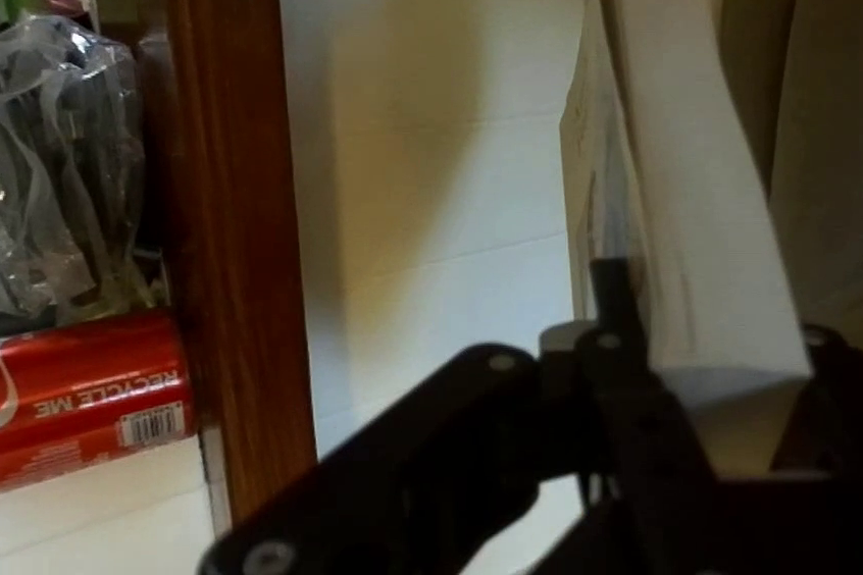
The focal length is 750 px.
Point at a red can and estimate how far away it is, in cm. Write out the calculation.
Pixel: (8, 410)
Edge pixels: (13, 338), (41, 478)
Size in pixels = √((41 - 13)² + (478 - 338)²) = 143 px
Physical size ≈ 6.1 cm
Depth = focal length · physical size / size in pixels = 750 · 6.1 / 143 = 32.0 cm
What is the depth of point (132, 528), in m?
0.411
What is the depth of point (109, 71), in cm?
34.5
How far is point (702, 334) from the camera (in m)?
0.123
